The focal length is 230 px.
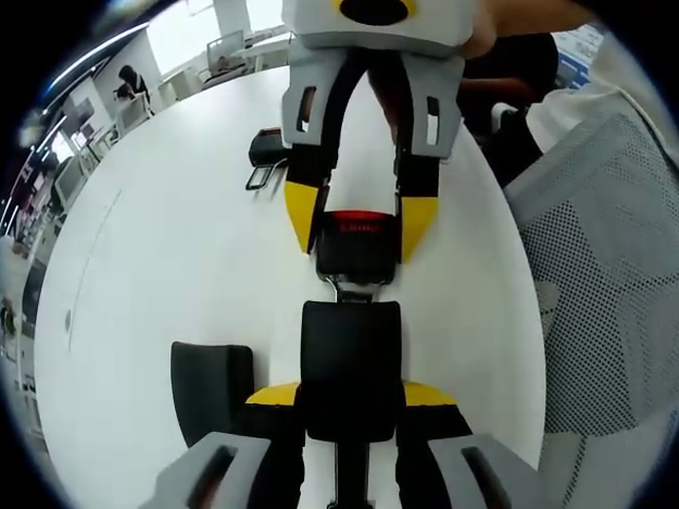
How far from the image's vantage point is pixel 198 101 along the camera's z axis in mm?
407

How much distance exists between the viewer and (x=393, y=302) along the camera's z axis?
0.105m

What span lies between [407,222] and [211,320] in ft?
0.483

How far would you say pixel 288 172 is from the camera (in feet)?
0.413

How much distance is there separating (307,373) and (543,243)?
216 mm

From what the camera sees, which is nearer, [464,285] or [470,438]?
[470,438]

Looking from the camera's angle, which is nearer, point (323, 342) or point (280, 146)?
point (323, 342)

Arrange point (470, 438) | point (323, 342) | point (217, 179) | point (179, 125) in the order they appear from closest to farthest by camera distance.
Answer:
1. point (470, 438)
2. point (323, 342)
3. point (217, 179)
4. point (179, 125)

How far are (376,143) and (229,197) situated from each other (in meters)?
0.159

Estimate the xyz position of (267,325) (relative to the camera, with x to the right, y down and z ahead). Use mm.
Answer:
(-47, 45, 138)

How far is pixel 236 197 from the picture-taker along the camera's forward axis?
7.75 inches

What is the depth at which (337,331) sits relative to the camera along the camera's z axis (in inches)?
3.91

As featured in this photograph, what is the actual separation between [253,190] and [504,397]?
0.861ft

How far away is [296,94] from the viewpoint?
0.107 meters

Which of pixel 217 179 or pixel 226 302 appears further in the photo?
pixel 217 179

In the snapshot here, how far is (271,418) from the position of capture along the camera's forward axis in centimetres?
6.5

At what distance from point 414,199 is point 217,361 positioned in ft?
0.455

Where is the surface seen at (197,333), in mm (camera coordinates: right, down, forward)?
(-105, 55, 137)

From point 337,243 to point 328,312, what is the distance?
0.157ft

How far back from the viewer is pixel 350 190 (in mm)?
188

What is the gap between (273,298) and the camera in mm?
147

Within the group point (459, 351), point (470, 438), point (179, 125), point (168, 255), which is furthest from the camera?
point (179, 125)

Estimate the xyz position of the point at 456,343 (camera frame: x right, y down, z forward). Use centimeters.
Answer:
(7.5, 5.5, 12.4)
